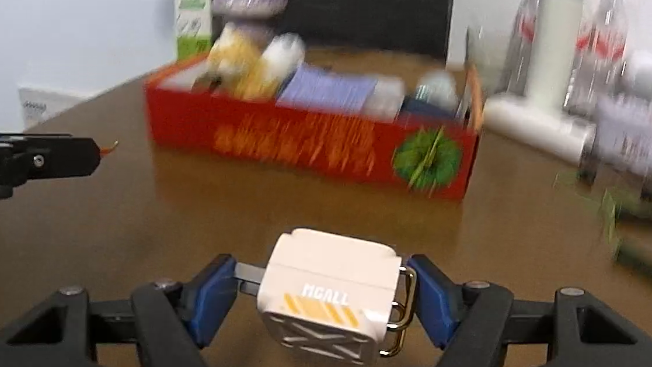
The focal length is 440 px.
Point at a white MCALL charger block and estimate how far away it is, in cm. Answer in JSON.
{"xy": [331, 294], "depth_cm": 11.6}
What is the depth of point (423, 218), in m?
0.345
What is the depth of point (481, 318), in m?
0.078
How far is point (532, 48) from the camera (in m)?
0.547
